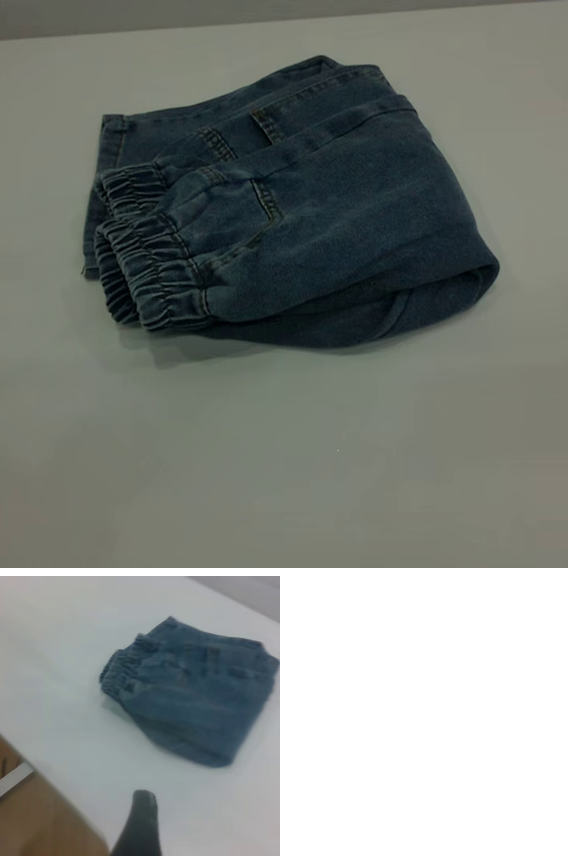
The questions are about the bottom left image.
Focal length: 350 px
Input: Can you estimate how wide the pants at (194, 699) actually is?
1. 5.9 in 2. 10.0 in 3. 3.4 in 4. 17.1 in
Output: 2
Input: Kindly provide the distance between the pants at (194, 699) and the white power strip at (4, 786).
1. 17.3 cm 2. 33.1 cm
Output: 2
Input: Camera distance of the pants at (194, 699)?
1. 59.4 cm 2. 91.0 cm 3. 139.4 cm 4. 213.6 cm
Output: 1
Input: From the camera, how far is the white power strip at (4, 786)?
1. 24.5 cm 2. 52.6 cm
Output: 2
